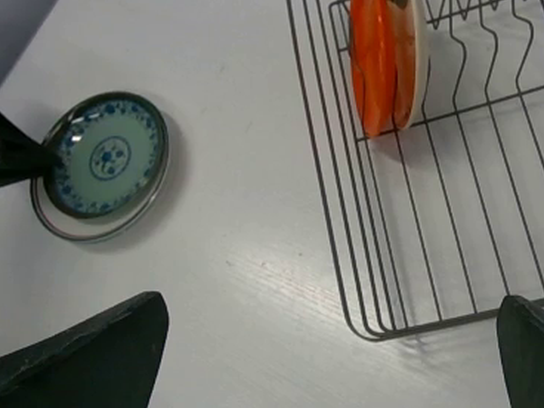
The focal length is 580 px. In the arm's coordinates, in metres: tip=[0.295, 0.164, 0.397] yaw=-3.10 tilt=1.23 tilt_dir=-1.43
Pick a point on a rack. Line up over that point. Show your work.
Rack: at (534, 185)
Going straight down, the gripper lands at: (465, 401)
Gap right in the picture ≈ 0.075 m
Gap up in the picture ≈ 0.188 m
Picture right, in the arm's axes = (cos(yaw), sin(yaw)) = (cos(-3.10), sin(-3.10)) = (-0.999, -0.042)
Picture up, in the arm's axes = (-sin(yaw), cos(yaw)) = (0.042, -0.999)
Move = gap right · picture right + gap up · picture up = 0.075 · (-0.999, -0.042) + 0.188 · (0.042, -0.999) = (-0.067, -0.191) m
Goal = tip + move = (0.295, 0.164) + (-0.067, -0.191) = (0.228, -0.027) m
Distance to move = √((-0.067)² + (-0.191)²) = 0.202 m
Lined up already (within 0.02 m)? 0.202 ≥ 0.02, so no
